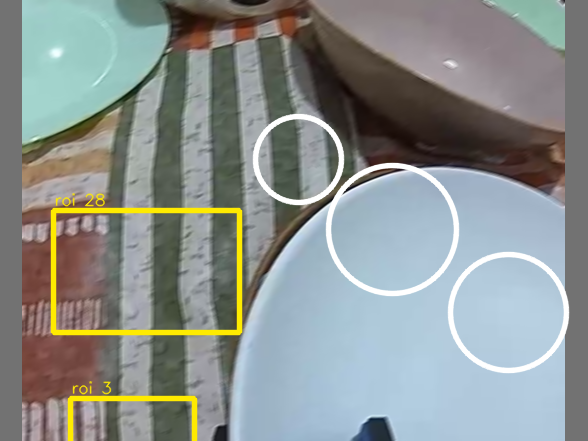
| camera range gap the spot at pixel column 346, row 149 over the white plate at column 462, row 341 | 6 cm |
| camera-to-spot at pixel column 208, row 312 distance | 16 cm |
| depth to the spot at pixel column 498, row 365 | 14 cm |
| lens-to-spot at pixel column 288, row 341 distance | 12 cm |
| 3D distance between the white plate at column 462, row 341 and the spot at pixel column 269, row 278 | 7 cm |
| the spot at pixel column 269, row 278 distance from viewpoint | 12 cm |
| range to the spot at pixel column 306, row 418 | 11 cm |
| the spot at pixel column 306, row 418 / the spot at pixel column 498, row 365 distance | 8 cm |
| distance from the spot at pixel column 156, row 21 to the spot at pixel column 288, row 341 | 22 cm |
